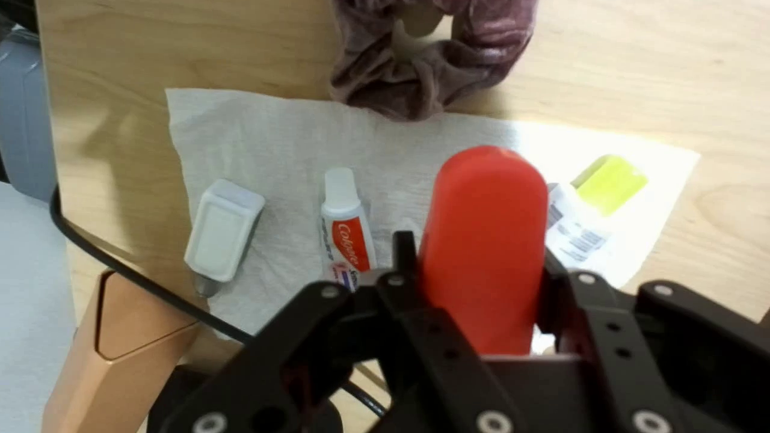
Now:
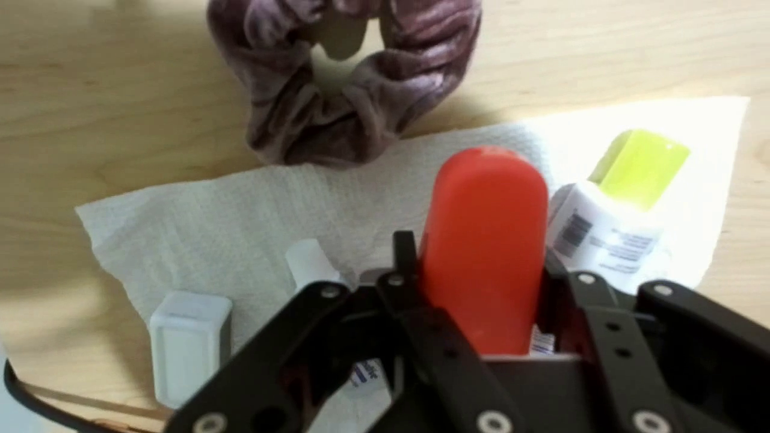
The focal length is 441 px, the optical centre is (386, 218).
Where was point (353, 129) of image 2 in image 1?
[413, 93]
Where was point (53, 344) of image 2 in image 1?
[104, 195]
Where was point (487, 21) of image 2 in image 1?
[533, 40]
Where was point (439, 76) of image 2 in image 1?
[486, 71]
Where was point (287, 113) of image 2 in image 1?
[367, 66]
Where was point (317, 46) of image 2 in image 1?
[400, 20]
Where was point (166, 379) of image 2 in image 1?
[198, 246]
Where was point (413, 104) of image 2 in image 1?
[462, 88]
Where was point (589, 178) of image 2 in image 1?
[571, 182]
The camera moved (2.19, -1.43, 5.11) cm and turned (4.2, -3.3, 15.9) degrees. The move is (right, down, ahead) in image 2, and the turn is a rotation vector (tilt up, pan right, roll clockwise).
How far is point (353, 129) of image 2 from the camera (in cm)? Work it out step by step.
Match in image 1: (413, 93)
Lens distortion: small
Corrected for the turn = (413, 93) rotated by (-4.2, 3.3, -15.9) degrees = (407, 121)
Parallax in x = 407 - 353 = 54 px
Pixels from centre = 407 - 386 = 21 px
Depth = (focal length * move right - pixels from centre * move ahead) / parallax = (441 * 2.19 - 21 * 5.11) / 54 = (965.79 - 107.31) / 54 = 858.48 / 54 = 15.9 cm
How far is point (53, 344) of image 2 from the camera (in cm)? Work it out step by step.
Match in image 1: (104, 195)
Lens distortion: small
Corrected for the turn = (104, 195) rotated by (-4.2, 3.3, -15.9) degrees = (146, 300)
Parallax in x = 146 - 53 = 93 px
Pixels from centre = 146 - 386 = -240 px
Depth = (focal length * move right - pixels from centre * move ahead) / parallax = (441 * 2.19 - (-240) * 5.11) / 93 = (965.79 - (-1226.4)) / 93 = 2192.19 / 93 = 23.6 cm
